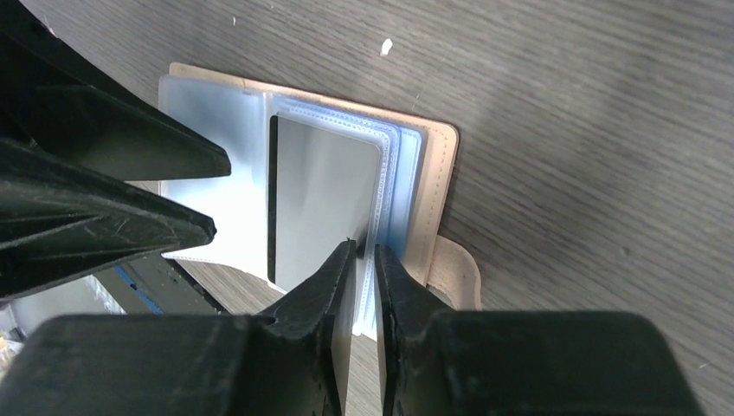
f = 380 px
Along the camera's viewing axis, the point at (260, 118) is 6.6 inches out.
Ranking the point at (487, 163) and the point at (156, 289) by depth, the farther comes out as the point at (156, 289).
The point at (300, 90) is at a depth of 6.2 inches.
Seen from the camera, the point at (98, 228) lies at a depth of 5.3 inches.
The image puts the point at (687, 305) at a depth of 4.1 inches.
